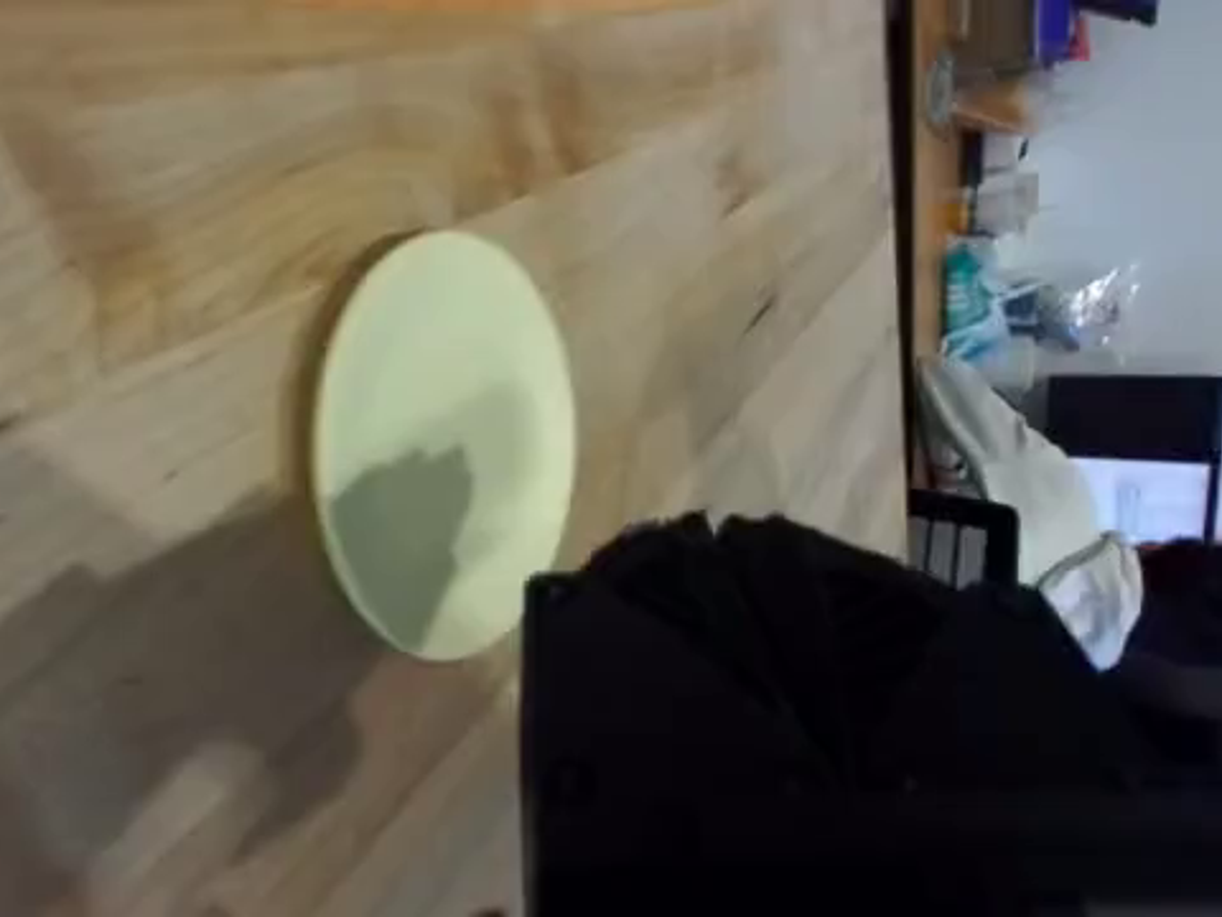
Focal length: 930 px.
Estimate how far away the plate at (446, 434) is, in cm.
24.4
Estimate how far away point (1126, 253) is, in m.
1.92
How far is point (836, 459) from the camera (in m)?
0.62
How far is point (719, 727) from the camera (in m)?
0.13
